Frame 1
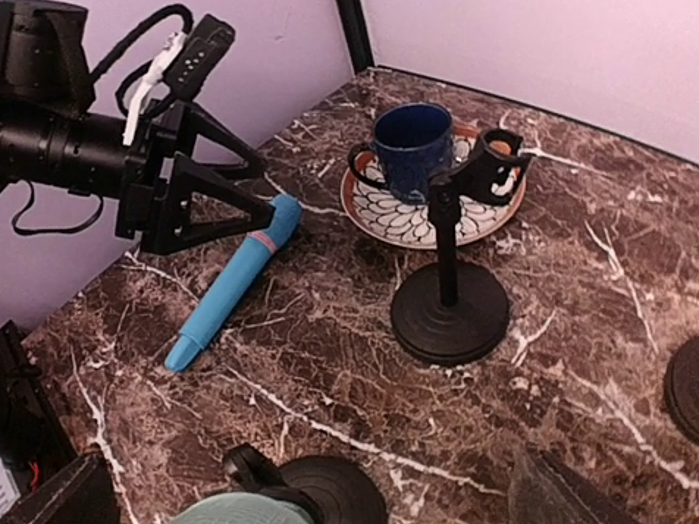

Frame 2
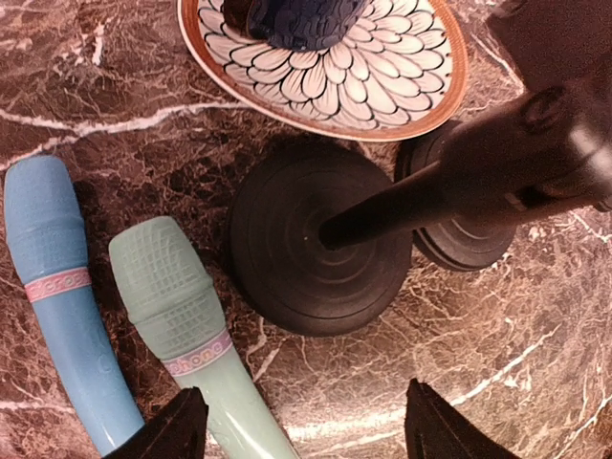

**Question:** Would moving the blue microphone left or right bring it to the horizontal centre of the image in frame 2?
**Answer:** right

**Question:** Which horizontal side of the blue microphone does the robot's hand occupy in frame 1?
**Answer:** right

